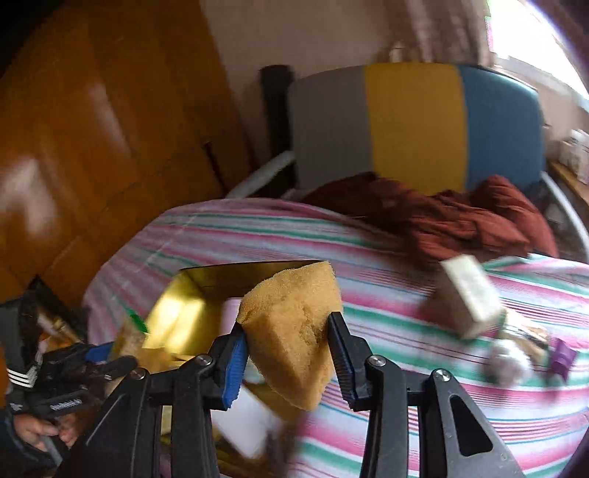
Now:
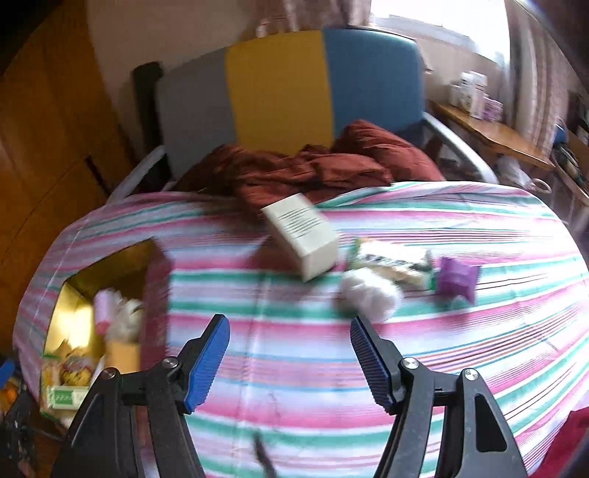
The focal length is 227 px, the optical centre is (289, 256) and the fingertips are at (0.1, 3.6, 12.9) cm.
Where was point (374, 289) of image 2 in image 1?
[516, 361]
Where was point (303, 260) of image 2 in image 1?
[475, 324]
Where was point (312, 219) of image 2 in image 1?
[484, 285]
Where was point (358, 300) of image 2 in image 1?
[500, 368]
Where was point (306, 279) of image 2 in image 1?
[462, 339]
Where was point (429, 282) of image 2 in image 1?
[545, 360]
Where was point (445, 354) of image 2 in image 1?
[538, 423]
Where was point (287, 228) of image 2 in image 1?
[466, 290]
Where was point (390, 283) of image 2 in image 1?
[526, 358]
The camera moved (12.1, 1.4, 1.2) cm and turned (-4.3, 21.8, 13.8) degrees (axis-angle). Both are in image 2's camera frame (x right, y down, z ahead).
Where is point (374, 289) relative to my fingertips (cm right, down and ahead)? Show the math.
Same point in image 1: (516, 361)
Lens distortion: too large to triangulate
Estimated depth: about 21.6 cm
Right of the camera: about 8.5 cm
Down from the camera: about 3.3 cm
Offset = (right, down, depth) - fingertips = (8.5, 3.3, 21.6) - (0.1, 3.6, 12.9) = (8.4, -0.3, 8.7) cm
If I closed now, would that point be between the fingertips? no
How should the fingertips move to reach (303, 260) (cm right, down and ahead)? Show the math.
Same point in image 1: (475, 324)
Lens distortion: too large to triangulate
Estimated depth: about 24.0 cm
Right of the camera = (x - centre x) * depth / focal length = (303 - 289) * 24.0 / 227 = 1.5 cm
Down from the camera = (y - centre y) * depth / focal length = (260 - 256) * 24.0 / 227 = 0.4 cm
Offset = (right, down, depth) - fingertips = (1.5, 0.4, 24.0) - (0.1, 3.6, 12.9) = (1.4, -3.2, 11.1) cm
If I closed now, would that point be between the fingertips? no
